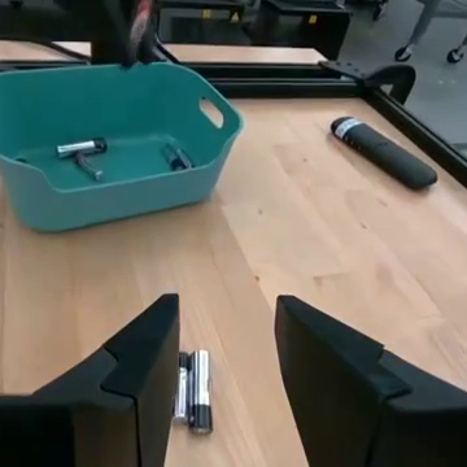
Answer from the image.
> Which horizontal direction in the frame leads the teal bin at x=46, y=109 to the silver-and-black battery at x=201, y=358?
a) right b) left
a
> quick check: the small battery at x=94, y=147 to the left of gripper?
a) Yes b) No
a
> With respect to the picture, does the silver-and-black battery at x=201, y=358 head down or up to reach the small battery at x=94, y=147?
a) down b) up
b
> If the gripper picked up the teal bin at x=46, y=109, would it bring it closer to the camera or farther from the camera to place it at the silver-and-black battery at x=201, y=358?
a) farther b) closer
b
